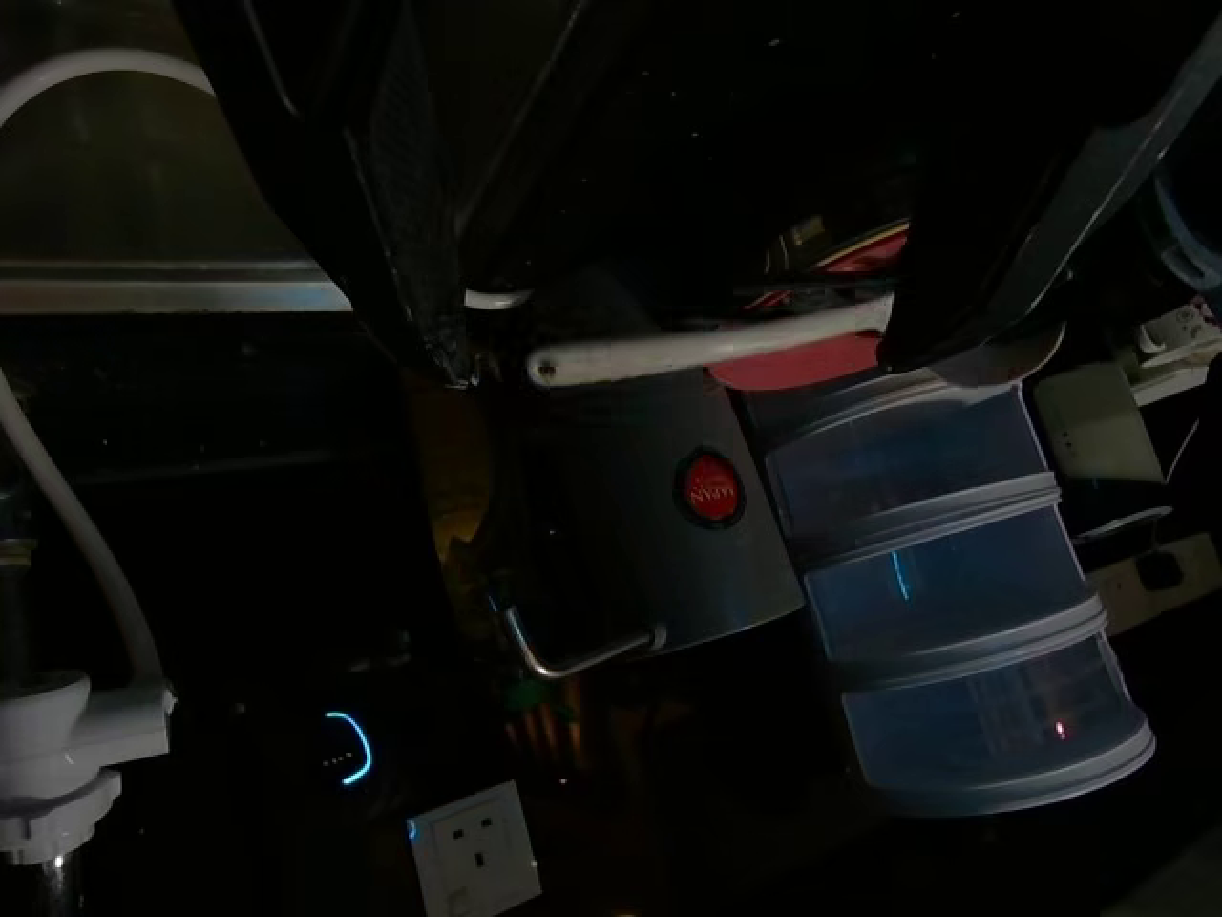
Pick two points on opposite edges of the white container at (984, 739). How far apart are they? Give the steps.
Real span ≈ 19.7 cm
Edges: (862, 768), (1135, 705)
Span in pixels = √((1135 - 862)² + (768 - 705)²) = 280 px
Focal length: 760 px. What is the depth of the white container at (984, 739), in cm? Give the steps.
Distance from the camera = focal length · real span / span in pixels = 760 · 19.7 / 280 = 53.5 cm
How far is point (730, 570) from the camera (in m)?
0.431
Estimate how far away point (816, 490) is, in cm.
60.2
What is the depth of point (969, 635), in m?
0.538
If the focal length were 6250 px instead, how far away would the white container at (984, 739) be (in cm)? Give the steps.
Distance from the camera = focal length · real span / span in pixels = 6250 · 19.7 / 280 = 439.7 cm
